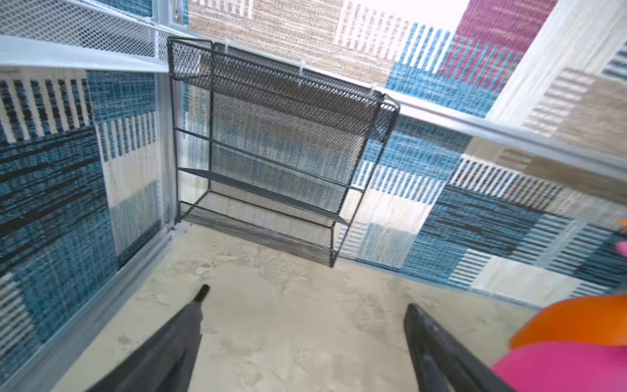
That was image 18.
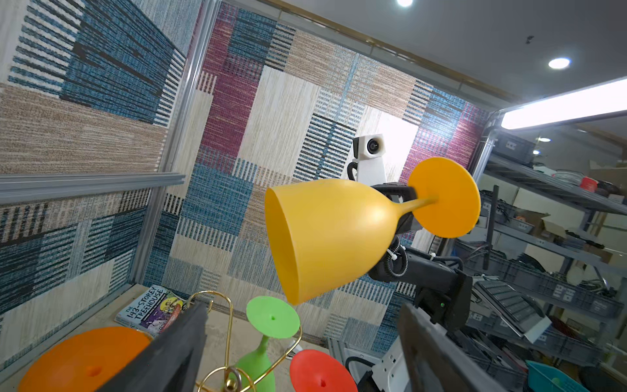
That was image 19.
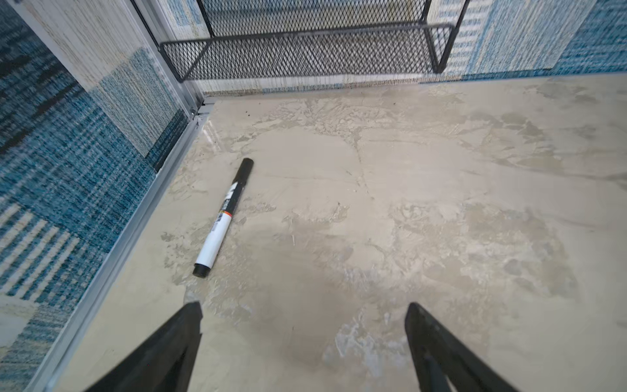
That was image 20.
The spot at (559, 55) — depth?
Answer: Around 34.2 cm
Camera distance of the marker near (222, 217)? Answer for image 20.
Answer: Around 24.0 cm
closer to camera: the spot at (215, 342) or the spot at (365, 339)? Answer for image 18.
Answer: The spot at (215, 342)
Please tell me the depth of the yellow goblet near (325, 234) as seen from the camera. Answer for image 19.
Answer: Around 14.2 cm
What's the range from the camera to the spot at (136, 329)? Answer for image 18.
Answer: Around 33.7 cm
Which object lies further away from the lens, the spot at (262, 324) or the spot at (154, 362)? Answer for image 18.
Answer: The spot at (262, 324)
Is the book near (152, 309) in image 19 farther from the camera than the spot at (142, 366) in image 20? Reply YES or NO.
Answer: YES
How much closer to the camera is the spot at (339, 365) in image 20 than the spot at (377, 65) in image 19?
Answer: 56.4 cm
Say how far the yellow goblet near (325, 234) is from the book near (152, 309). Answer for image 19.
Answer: Around 73.6 cm
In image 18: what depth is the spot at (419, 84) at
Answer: Around 42.8 cm
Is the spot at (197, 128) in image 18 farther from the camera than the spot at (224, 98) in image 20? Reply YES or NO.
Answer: YES
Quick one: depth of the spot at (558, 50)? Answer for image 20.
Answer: Around 33.8 cm
